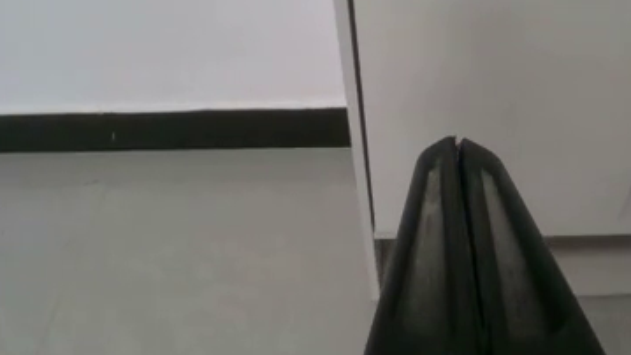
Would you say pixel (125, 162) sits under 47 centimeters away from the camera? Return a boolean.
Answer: false
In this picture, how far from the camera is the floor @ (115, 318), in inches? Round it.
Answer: 31 inches
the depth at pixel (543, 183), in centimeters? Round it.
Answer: 54 centimeters
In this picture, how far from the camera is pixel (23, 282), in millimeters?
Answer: 830 millimeters
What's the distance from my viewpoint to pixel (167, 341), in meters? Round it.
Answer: 0.75 meters
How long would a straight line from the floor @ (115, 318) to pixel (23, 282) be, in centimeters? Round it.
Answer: 15 centimeters
